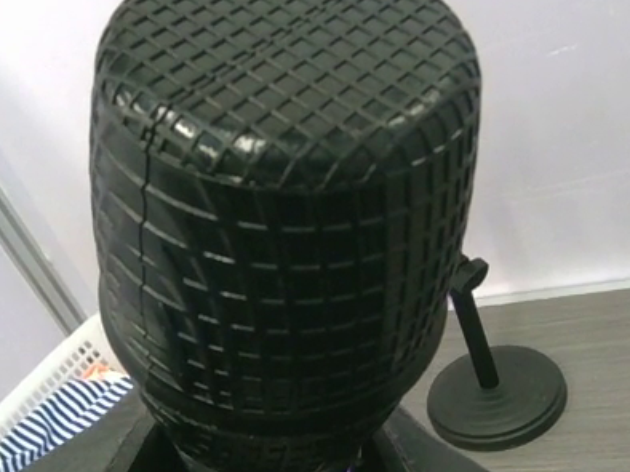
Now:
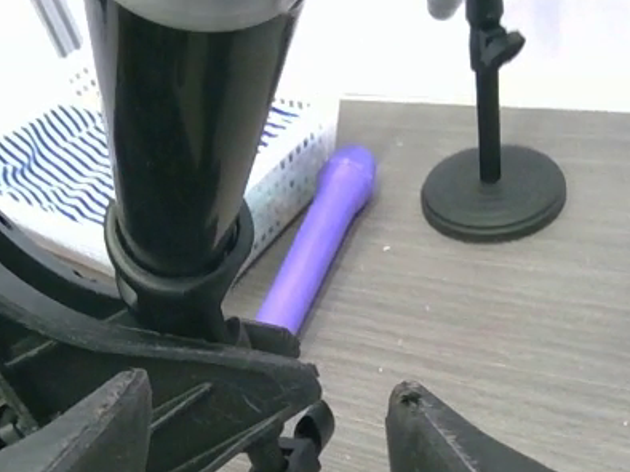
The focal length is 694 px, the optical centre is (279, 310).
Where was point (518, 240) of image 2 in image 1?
[532, 441]
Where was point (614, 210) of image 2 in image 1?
[616, 393]
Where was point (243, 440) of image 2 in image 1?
out of view
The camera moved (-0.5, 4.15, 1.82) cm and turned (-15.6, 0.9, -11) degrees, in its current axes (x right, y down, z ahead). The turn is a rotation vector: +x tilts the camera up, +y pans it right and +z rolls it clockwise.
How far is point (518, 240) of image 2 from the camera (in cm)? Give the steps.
In image 1: (532, 441)
Lens distortion: small
Without the rotation = (532, 441) rotated by (15.6, -0.9, 11) degrees = (503, 295)
Disparity in y = 295 - 240 = 55 px
Pixels from centre = 295 - 310 = -15 px
Depth = (focal length * move down - pixels from centre * move ahead) / disparity = (694 * 4.15 - (-15) * 1.82) / 55 = (2880.1 - (-27.3)) / 55 = 2907.4 / 55 = 52.9 cm
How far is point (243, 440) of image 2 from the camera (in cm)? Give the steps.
In image 1: out of view, so can't triangulate
Estimated depth ~ 21.9 cm
